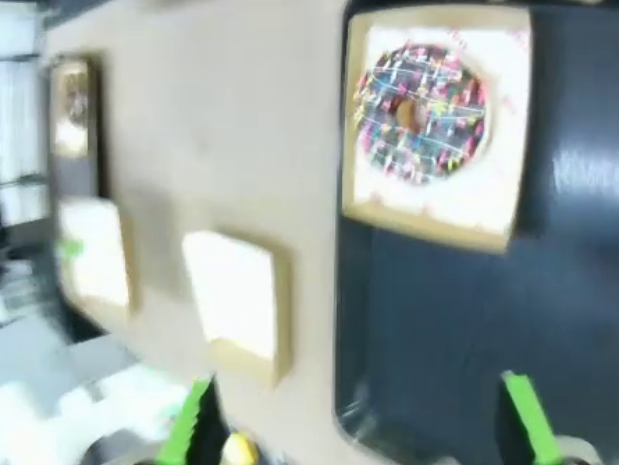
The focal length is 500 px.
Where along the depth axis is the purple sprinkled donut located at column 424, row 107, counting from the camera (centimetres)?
29.9 centimetres
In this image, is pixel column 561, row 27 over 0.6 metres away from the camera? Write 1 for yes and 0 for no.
0
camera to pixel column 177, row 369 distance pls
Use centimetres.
69.7 centimetres
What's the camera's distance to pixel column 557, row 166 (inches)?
11.1 inches
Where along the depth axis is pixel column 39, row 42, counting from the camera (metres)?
3.580 metres
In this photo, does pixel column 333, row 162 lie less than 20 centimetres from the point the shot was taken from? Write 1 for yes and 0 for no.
0
